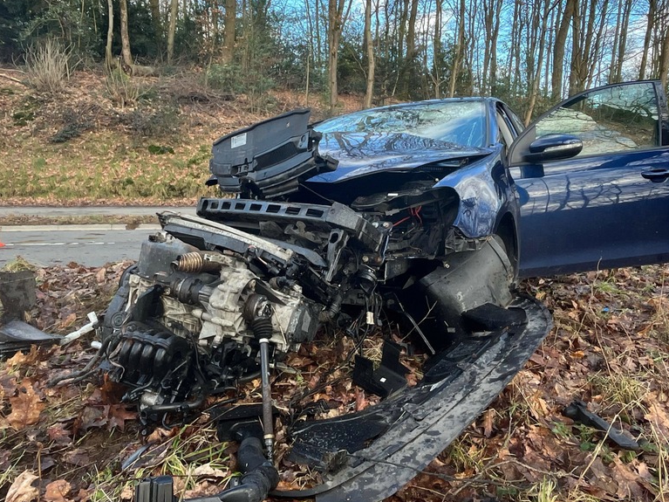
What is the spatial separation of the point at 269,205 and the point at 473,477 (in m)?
1.61

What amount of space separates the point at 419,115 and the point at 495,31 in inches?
862

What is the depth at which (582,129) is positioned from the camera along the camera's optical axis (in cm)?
429

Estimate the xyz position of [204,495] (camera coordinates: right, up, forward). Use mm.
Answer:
(-512, -956, 2036)

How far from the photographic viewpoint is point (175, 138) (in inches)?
569

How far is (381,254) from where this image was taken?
2.58 metres

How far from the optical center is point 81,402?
9.22ft

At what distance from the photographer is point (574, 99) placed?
166 inches

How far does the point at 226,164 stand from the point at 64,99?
566 inches

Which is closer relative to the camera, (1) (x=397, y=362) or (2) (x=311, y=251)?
(2) (x=311, y=251)

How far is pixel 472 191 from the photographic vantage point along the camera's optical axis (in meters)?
2.82

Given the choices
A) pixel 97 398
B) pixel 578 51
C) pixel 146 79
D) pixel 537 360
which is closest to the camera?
pixel 97 398

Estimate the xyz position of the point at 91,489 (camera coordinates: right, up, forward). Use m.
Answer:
(-1.03, -1.00, 2.17)

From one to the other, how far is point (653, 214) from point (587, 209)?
58 centimetres

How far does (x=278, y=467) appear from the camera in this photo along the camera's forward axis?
225 cm

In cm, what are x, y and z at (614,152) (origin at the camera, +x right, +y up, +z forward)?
(232, 82, 423)

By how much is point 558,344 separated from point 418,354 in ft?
3.78

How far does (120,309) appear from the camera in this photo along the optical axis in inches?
112

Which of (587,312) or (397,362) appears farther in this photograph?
(587,312)

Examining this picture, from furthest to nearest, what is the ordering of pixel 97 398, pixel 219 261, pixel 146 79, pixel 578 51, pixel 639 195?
pixel 578 51 > pixel 146 79 > pixel 639 195 > pixel 97 398 > pixel 219 261

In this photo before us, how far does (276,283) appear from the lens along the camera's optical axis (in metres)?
2.36

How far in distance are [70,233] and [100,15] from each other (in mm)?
13489

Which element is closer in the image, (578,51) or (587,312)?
(587,312)
